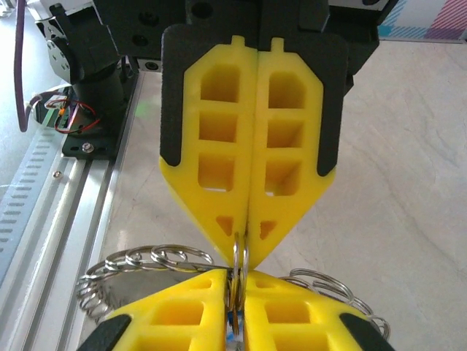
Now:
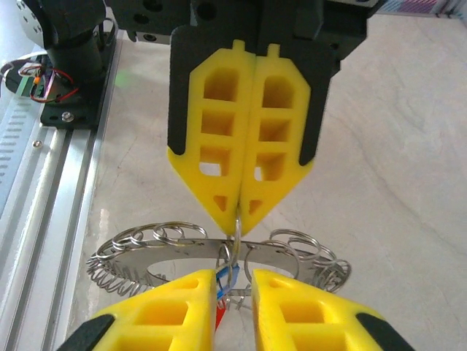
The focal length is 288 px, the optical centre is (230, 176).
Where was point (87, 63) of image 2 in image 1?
[109, 95]
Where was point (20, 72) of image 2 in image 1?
[46, 105]
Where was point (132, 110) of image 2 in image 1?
[151, 140]
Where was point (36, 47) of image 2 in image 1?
[63, 81]
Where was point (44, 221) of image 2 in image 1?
[57, 254]
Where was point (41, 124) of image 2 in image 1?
[63, 155]
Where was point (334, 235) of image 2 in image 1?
[358, 280]
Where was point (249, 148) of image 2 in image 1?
moved
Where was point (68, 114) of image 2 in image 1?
[89, 145]
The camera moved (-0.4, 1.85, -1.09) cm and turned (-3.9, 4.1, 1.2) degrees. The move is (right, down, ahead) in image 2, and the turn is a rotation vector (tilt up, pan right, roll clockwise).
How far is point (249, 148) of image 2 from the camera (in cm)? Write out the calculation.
Match in image 1: it moved, so can't triangulate
Depth by eye ≈ 9.6 cm
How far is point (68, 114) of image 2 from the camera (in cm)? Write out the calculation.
Match in image 1: (89, 145)
Lens distortion: small
Without the rotation = (89, 145) rotated by (3.9, -4.1, -1.2) degrees = (60, 127)
Disparity in y = 127 − 114 = 13 px
Pixels from centre = 127 − 176 = -49 px
Depth = (focal length × move down − pixels from centre × move ahead) / disparity = (288 × 1.85 − (-49) × (-1.09)) / 13 = (532.8 − 53.41) / 13 = 479.39 / 13 = 36.9 cm
